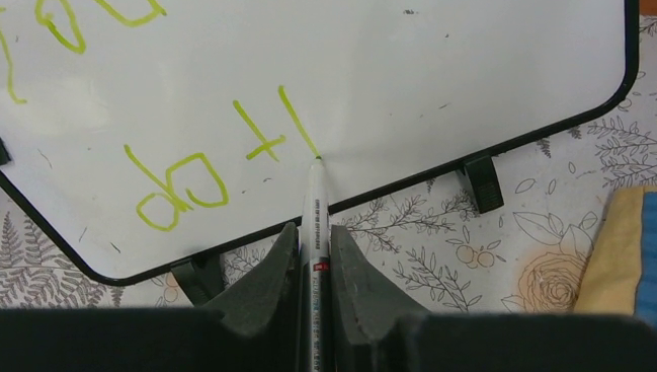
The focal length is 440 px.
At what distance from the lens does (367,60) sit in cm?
19.3

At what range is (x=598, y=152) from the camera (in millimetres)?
235

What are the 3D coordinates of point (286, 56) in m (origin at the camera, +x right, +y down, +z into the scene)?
(-0.018, -0.056, 0.189)

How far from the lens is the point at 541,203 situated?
232mm

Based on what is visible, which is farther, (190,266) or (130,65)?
(190,266)

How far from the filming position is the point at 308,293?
0.11 metres

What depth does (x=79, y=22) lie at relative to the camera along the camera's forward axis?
176 millimetres

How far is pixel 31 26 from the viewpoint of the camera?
17.5 cm

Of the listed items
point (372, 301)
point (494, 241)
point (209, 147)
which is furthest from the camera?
point (494, 241)

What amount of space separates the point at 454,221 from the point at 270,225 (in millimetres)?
99

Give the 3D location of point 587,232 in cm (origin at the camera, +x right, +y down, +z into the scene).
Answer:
(13.0, 2.3, 22.1)

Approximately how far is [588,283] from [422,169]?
0.09 meters

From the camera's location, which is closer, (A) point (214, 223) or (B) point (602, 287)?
(B) point (602, 287)

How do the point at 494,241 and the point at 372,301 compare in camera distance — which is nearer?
the point at 372,301

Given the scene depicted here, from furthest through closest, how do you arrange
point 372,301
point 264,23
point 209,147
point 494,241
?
point 494,241
point 209,147
point 264,23
point 372,301

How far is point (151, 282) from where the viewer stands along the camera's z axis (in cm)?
26.4

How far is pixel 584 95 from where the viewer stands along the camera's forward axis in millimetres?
211

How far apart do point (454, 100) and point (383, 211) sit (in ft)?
0.25

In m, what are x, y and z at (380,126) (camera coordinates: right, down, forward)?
(0.024, -0.029, 0.210)

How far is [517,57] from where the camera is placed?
197 millimetres

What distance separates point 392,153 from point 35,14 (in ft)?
0.54

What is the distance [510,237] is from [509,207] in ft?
0.06

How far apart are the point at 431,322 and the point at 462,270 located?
20.6cm
